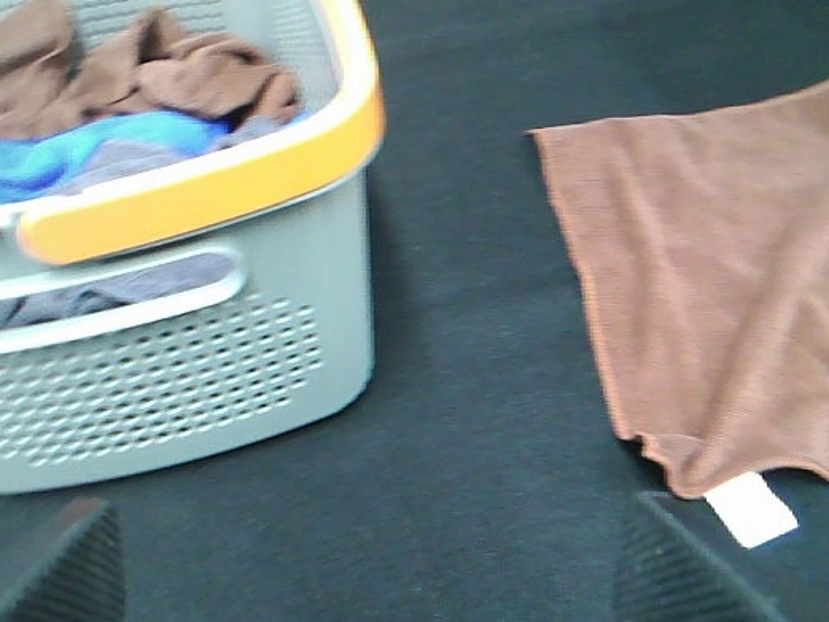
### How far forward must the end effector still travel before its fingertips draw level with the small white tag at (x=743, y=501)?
233 mm

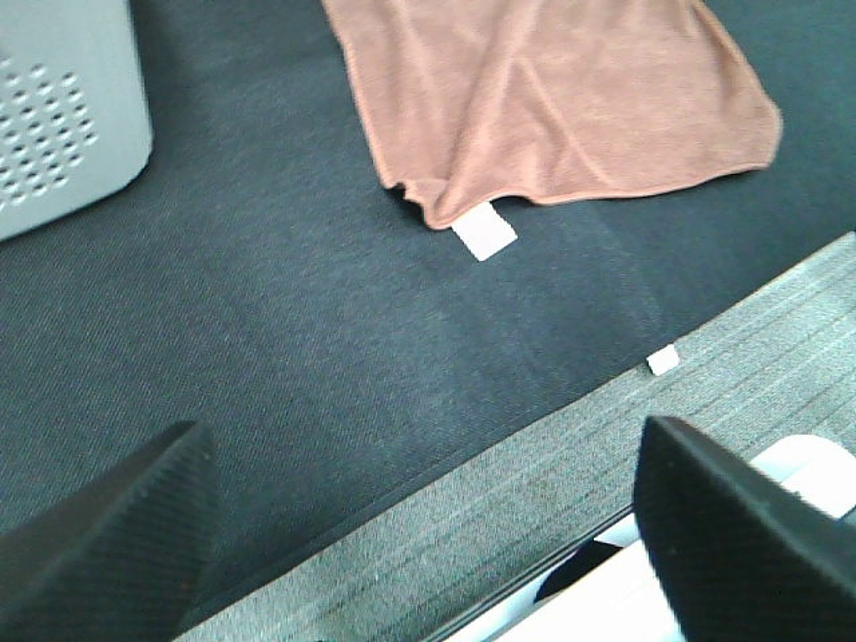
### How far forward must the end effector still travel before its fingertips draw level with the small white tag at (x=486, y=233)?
301 mm

